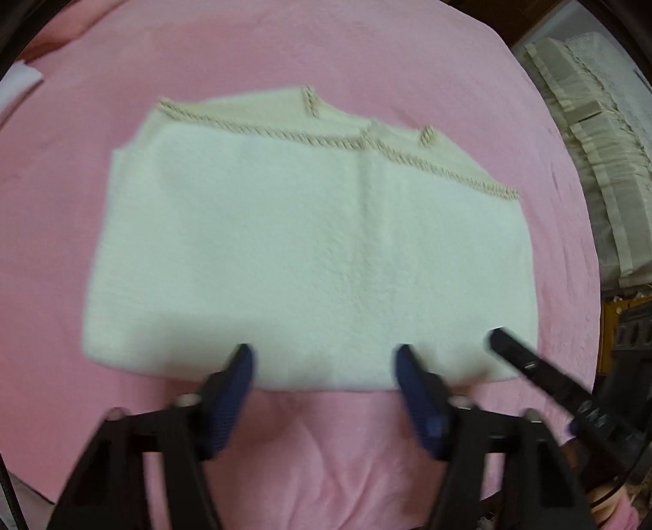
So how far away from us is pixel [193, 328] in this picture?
around 25.1 cm
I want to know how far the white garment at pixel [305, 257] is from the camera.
around 29.6 cm
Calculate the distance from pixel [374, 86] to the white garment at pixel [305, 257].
around 35.9 cm
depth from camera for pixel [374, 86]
around 40.2 cm
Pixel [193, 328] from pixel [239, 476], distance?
around 18.6 cm
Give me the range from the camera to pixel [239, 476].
around 22.2 cm
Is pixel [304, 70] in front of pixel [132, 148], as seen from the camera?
no
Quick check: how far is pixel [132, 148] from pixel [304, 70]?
around 31.0 cm
